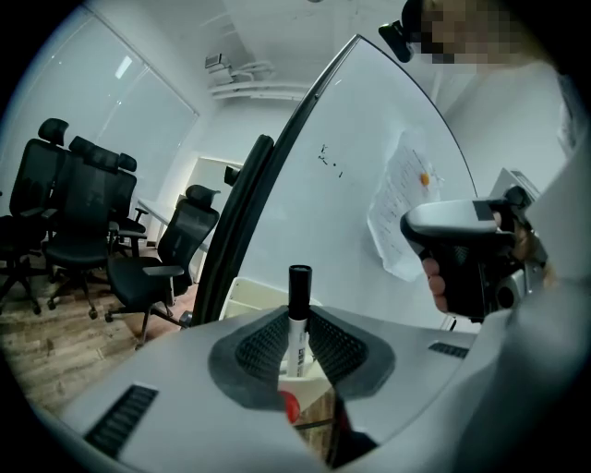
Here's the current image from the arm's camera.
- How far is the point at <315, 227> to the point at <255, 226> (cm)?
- Roughly 7.5 cm.
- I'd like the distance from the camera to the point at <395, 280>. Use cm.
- Roughly 23.4 cm.
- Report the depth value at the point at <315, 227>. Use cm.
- Roughly 17.9 cm.
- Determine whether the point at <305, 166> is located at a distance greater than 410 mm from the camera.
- No.
